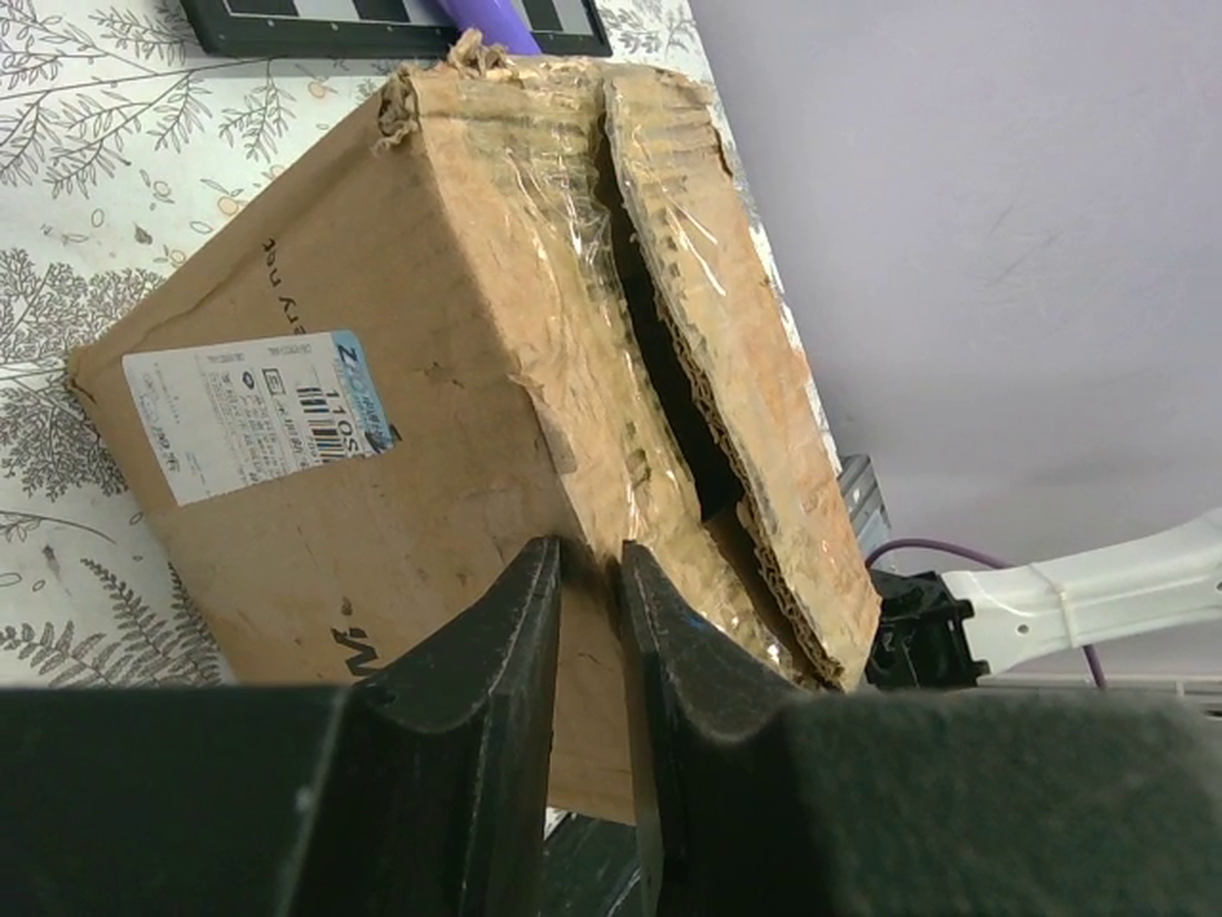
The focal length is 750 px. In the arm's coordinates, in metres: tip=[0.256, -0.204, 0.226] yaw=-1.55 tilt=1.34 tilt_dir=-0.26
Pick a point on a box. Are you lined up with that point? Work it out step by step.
Box: at (489, 325)
Spot straight below the gripper: (394, 589)
Gap right in the picture ≈ -0.034 m (as if seen from straight overhead; perspective puts the point's pixel right of the landing spot)
Gap up in the picture ≈ 0.035 m
Picture right, in the arm's axes = (cos(yaw), sin(yaw)) = (cos(-1.55), sin(-1.55)) = (0.021, -1.000)
Picture up, in the arm's axes = (-sin(yaw), cos(yaw)) = (1.000, 0.021)
Move = gap right * picture right + gap up * picture up = -0.034 * (0.021, -1.000) + 0.035 * (1.000, 0.021) = (0.034, 0.035) m
Goal = tip + move = (0.256, -0.204) + (0.034, 0.035) = (0.290, -0.169) m
Length of the move = sqrt(0.034^2 + 0.035^2) = 0.049 m
Lined up (within 0.02 m)? 0.049 >= 0.02, so no
